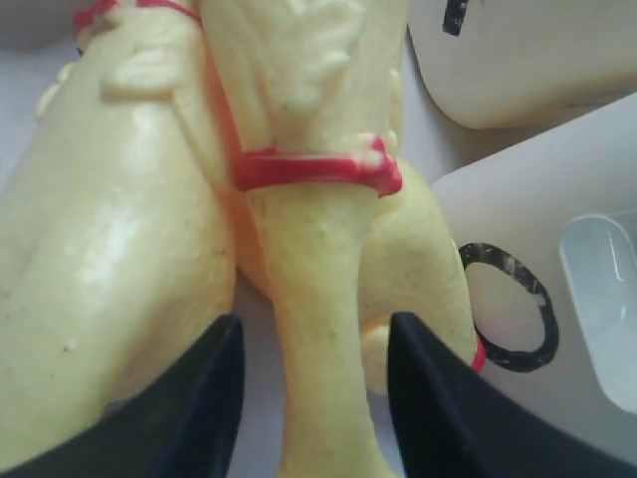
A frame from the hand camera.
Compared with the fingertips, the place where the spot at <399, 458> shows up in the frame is lower.
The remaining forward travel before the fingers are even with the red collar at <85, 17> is 8.3 centimetres.
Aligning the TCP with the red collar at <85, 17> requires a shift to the left.
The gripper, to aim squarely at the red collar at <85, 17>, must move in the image up.
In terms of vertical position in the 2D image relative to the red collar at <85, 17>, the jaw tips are further down.
